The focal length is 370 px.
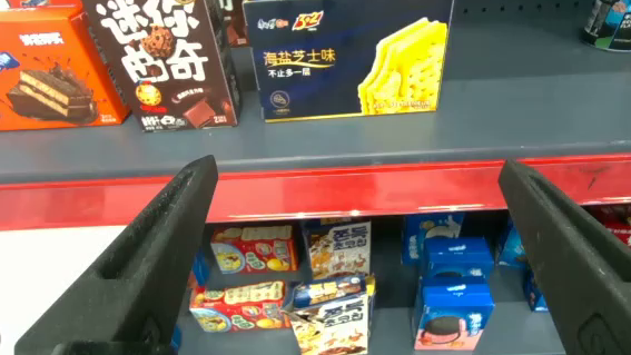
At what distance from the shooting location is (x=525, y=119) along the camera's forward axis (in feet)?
1.09

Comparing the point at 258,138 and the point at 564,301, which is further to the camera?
the point at 258,138

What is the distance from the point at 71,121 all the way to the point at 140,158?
96 mm

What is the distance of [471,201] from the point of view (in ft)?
0.98

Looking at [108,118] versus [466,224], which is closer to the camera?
[108,118]

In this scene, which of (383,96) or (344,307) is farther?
(344,307)

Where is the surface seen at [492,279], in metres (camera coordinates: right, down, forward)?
(0.315, 0.181, 0.635)

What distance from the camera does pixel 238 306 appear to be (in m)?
0.55

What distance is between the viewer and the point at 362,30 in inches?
11.55

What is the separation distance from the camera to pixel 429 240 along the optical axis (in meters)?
0.57

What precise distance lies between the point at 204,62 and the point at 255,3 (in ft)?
0.20

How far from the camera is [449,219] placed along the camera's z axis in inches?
22.86

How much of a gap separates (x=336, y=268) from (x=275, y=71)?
1.214 feet

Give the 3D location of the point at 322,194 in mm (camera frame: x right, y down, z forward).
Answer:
(6, 13, 297)

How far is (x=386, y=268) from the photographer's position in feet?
2.15

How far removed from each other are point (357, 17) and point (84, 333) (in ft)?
0.91

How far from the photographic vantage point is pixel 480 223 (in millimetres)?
634

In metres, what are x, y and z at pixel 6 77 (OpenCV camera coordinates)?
(-0.265, -0.085, 0.327)

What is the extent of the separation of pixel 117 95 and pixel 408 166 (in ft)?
0.88

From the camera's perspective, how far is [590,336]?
0.256ft

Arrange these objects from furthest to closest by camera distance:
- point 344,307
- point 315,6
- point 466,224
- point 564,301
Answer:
point 466,224
point 344,307
point 315,6
point 564,301

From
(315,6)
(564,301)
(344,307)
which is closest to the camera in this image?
(564,301)

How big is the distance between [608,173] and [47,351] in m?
0.37
